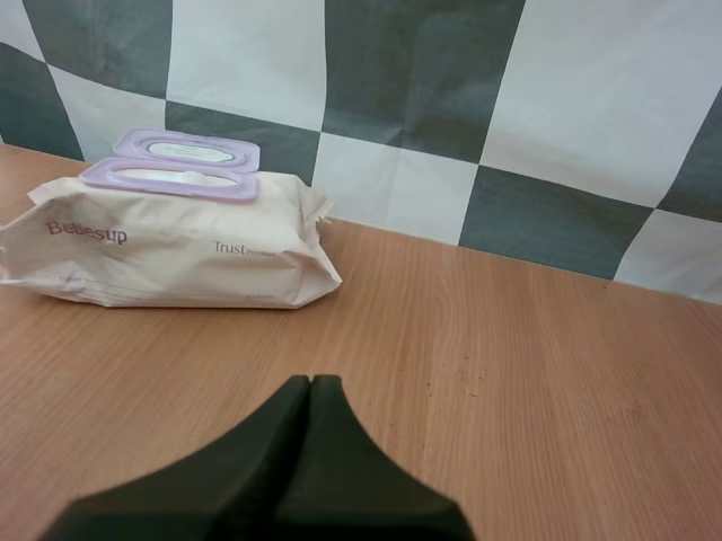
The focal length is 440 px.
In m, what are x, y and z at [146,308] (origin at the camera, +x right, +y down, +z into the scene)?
(-0.154, 0.024, 0.307)

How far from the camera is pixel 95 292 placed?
29.3 centimetres

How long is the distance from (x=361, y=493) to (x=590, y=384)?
301mm

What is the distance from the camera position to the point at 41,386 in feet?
0.806

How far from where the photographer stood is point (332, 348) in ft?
0.992

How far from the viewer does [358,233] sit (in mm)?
434

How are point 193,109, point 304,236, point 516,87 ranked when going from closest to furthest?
point 304,236
point 516,87
point 193,109

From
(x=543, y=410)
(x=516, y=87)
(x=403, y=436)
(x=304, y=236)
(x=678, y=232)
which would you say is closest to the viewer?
(x=403, y=436)

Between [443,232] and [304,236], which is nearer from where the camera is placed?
[304,236]

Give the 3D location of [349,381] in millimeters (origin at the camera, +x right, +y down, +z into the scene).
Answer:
(-9, 68, 280)

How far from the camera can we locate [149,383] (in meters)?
0.258

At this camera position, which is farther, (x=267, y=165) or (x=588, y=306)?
(x=267, y=165)

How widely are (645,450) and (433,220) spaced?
0.260 m

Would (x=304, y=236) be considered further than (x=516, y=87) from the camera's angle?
No

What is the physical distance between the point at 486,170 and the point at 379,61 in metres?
0.138

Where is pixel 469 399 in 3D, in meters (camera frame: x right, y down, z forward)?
(0.068, 0.080, 0.281)

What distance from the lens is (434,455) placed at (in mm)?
244

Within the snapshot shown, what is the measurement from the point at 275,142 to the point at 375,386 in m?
0.273

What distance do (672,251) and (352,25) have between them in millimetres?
353

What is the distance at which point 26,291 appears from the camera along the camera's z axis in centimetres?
30.2

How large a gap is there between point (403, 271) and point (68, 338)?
256 mm

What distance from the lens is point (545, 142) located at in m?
0.378

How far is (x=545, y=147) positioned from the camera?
380 millimetres
